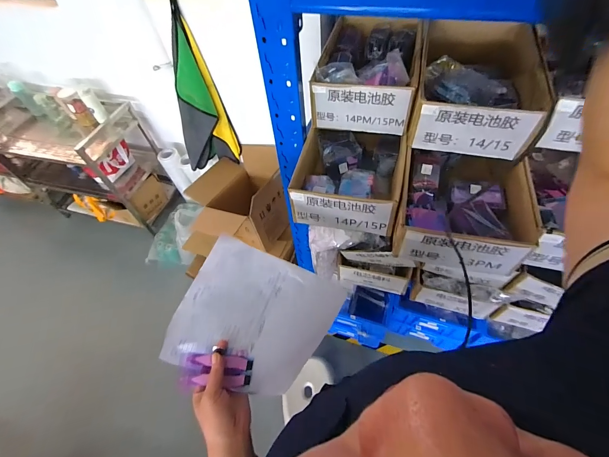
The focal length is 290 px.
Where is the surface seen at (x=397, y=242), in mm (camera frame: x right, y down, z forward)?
(179, 27, 569)

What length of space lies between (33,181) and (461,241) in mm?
2501

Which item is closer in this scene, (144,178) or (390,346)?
(390,346)

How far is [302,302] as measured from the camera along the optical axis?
1.713 ft

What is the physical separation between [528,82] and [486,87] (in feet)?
0.236

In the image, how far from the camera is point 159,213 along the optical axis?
190.9 centimetres

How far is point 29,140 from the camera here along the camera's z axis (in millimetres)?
1686

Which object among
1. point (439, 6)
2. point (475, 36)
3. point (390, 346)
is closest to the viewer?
point (439, 6)

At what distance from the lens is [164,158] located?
5.669 ft

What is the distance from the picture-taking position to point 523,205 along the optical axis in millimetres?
558

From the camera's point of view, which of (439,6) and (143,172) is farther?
(143,172)

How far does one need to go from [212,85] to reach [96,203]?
1206 millimetres

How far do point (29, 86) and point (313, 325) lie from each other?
6.757 ft

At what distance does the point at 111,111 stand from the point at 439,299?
1.853 m

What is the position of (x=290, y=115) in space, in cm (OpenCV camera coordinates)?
(-3.1, -24.4, 63.3)

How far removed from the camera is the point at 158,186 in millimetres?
1876

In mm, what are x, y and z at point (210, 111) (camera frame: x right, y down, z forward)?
(-371, -459, 1159)

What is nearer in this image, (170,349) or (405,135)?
(170,349)

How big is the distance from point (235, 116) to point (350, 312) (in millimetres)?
1090

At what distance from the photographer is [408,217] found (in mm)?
626

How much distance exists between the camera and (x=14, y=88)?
1.573 metres

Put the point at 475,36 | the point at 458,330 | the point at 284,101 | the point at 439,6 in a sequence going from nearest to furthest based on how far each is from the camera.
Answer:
the point at 439,6 → the point at 284,101 → the point at 475,36 → the point at 458,330

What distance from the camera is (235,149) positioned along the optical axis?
1353 mm
